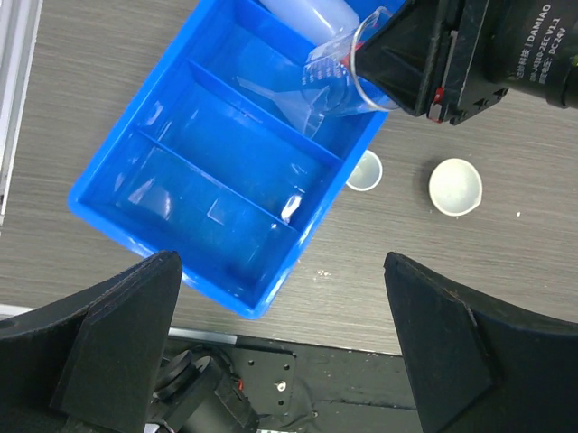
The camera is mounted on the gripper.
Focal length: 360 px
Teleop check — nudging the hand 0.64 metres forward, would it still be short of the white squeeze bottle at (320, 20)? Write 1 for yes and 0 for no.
0
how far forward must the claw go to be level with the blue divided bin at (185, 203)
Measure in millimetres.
182 millimetres
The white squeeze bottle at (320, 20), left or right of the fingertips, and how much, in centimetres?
Right 3.6 centimetres
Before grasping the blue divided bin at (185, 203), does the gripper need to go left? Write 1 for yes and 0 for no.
1
